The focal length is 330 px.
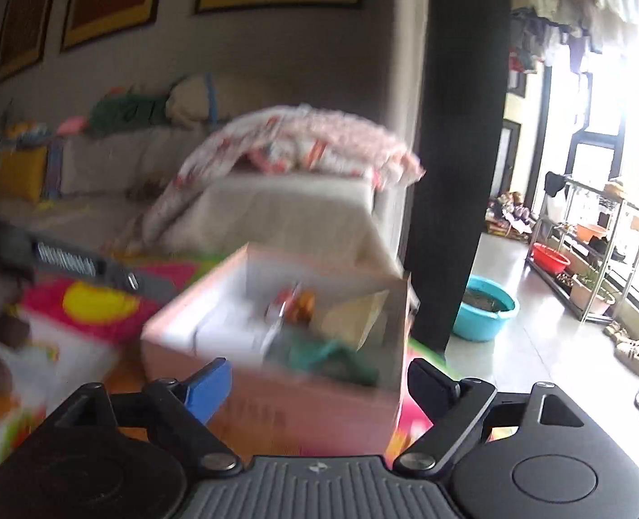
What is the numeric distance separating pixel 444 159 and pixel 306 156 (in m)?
0.55

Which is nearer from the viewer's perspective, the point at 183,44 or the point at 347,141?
the point at 347,141

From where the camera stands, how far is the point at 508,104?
290.4 centimetres

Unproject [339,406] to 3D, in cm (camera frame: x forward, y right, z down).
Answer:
(20.1, 1.3, 9.3)

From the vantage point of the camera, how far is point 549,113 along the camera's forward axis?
2657 millimetres

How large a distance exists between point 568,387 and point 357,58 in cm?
155.2

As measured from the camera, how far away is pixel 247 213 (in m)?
0.49

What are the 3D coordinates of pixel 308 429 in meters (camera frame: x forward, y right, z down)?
(0.214, -0.008, 0.119)

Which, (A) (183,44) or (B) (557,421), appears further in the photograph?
(A) (183,44)

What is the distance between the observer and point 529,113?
2865mm

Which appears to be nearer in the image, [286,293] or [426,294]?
[286,293]

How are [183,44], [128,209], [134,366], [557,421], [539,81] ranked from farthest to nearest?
[539,81] > [183,44] > [128,209] > [134,366] > [557,421]

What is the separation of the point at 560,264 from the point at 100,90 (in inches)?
120.20

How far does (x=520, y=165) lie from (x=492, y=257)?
1.54m

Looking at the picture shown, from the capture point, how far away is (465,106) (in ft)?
2.75

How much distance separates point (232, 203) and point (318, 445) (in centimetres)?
36.9

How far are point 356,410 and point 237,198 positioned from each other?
370 millimetres

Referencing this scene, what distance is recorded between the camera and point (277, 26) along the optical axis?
3.578ft

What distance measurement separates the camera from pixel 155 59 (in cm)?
117.8

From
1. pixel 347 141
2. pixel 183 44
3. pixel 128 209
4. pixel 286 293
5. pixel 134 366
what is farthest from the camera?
pixel 183 44

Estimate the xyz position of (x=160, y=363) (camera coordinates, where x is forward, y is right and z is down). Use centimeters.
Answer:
(23.0, -12.2, 7.8)

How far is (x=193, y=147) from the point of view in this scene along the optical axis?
1092mm

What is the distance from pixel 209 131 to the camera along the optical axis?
1.07 m
